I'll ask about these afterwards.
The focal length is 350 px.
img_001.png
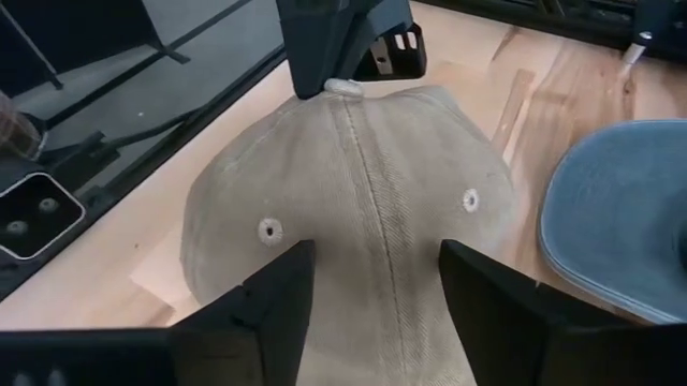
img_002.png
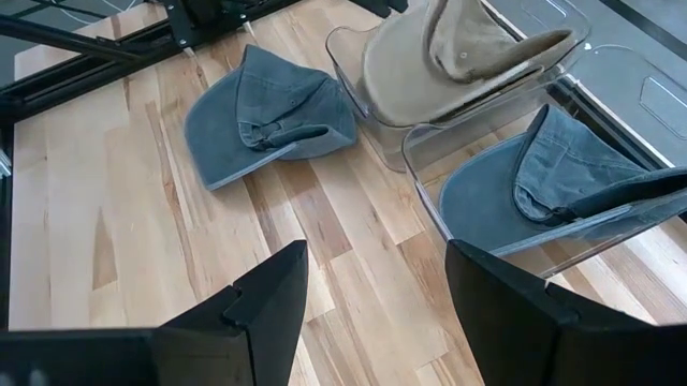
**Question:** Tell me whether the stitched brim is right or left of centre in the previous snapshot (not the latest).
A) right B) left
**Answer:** A)

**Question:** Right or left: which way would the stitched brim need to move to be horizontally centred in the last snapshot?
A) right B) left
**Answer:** A)

